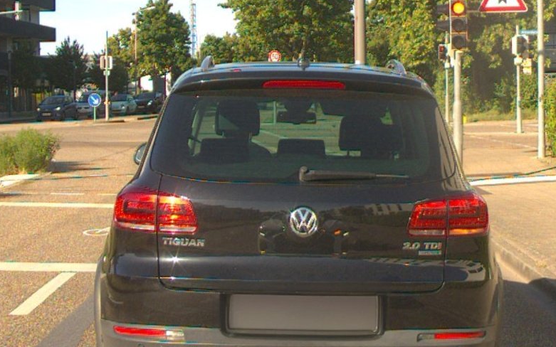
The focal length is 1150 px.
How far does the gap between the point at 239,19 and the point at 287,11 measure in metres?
2.97

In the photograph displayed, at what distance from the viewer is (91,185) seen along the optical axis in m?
19.2

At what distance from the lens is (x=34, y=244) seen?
462 inches

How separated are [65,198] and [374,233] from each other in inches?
496

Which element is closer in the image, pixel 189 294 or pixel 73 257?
pixel 189 294

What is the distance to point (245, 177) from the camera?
476 cm

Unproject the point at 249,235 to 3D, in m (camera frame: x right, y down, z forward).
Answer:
(-0.11, 0.24, 4.67)

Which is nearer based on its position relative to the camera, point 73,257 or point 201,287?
point 201,287

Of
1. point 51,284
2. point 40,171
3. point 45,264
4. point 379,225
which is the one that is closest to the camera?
point 379,225

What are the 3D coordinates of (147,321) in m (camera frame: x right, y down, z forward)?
(-0.53, 0.58, 4.78)

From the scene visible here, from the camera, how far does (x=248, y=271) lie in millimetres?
4582

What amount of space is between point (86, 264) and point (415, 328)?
6.30 metres

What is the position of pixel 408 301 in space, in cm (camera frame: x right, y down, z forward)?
(53, 50, 472)

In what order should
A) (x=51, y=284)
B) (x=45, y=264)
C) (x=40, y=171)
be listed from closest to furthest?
(x=51, y=284) → (x=45, y=264) → (x=40, y=171)

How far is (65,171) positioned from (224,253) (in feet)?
58.8

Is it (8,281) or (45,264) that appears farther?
(45,264)

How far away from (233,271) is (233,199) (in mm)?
304

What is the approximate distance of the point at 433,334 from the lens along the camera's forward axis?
461cm

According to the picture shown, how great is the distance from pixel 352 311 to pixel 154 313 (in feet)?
2.67

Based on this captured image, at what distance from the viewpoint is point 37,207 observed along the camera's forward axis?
15466 millimetres

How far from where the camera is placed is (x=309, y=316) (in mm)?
4703

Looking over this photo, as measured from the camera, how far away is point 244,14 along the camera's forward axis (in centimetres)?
6751

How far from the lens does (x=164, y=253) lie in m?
4.82
